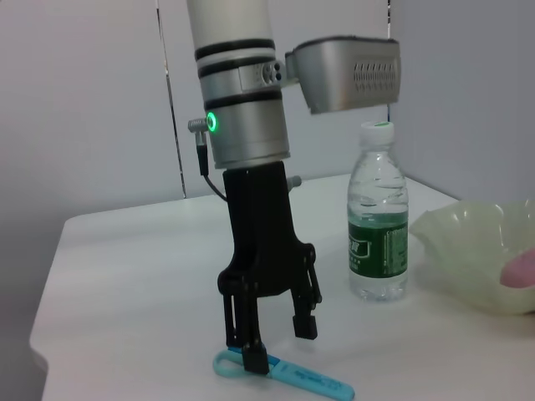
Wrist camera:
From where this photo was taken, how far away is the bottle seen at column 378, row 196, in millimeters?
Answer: 484
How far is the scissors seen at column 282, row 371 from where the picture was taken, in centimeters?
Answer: 41.2
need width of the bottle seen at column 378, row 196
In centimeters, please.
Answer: 5.7
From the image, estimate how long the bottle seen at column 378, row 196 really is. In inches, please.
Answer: 7.1
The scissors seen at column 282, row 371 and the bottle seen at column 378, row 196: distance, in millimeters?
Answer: 184
